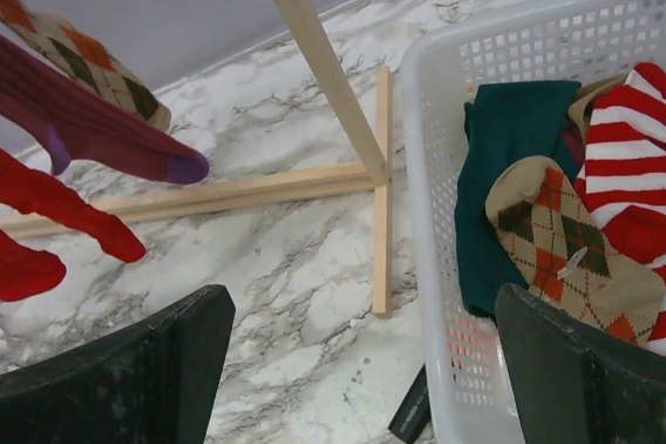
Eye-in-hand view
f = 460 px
[request] To line the red-and-white striped sock at column 639, row 193 up horizontally with the brown argyle sock at column 82, row 56 in the image, which way should it not slide, right or left?
[reply] Right
[request] After turning the image a quarter turn clockwise, would the brown argyle sock at column 82, row 56 sit below or above the red-and-white striped sock at column 639, row 193?
[reply] Above
[request] If the picture were flipped upside down, would the brown argyle sock at column 82, row 56 be above the red-and-white striped sock at column 639, row 193?
[reply] No
